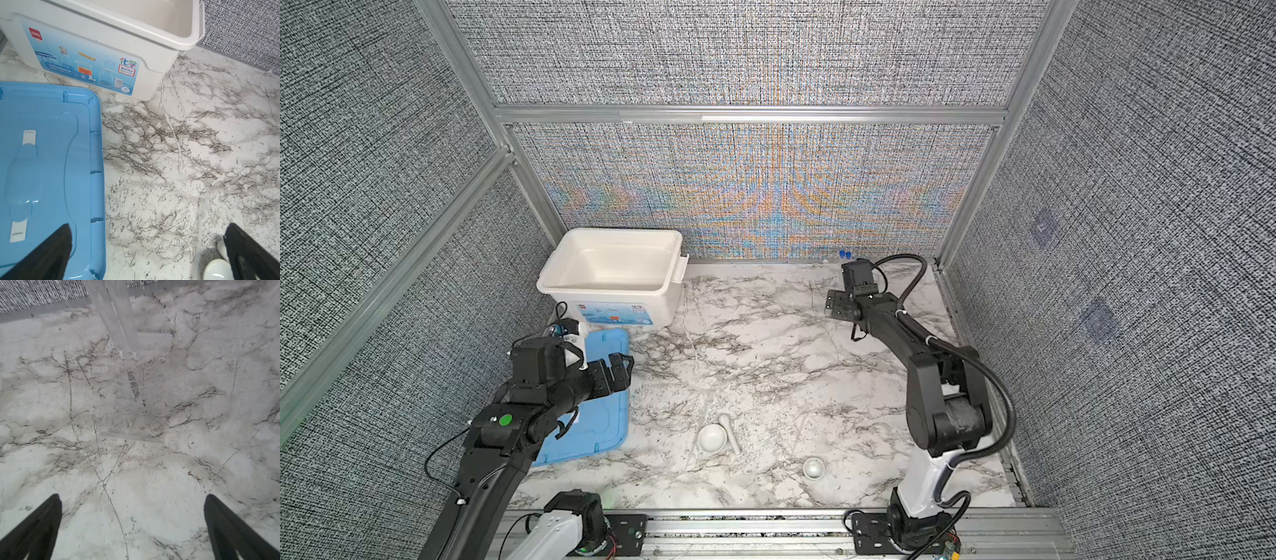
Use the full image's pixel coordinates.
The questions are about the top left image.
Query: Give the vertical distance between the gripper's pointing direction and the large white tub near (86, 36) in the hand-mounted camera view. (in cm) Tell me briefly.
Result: Estimate: 11.7 centimetres up.
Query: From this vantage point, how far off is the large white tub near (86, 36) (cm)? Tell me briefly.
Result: Estimated at 23.1 centimetres.
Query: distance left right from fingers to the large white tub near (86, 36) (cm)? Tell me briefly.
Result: Estimate: 8.7 centimetres left.
